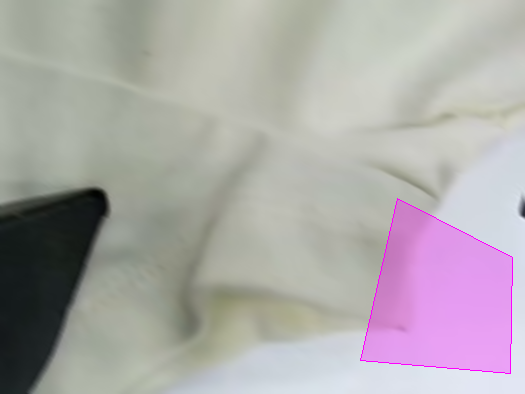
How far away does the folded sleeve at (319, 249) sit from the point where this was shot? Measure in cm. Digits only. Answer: 10.5
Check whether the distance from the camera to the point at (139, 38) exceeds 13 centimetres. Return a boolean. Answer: False
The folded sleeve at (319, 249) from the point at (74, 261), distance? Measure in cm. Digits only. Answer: 5.2
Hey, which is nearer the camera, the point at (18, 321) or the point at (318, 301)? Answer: point at (18, 321)
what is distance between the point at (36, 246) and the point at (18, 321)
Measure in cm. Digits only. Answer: 1.2
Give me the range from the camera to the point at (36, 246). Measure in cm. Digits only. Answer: 8.2
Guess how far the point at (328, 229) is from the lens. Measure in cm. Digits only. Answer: 10.6
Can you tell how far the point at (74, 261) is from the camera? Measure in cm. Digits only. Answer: 9.2
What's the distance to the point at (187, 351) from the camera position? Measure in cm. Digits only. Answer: 10.1
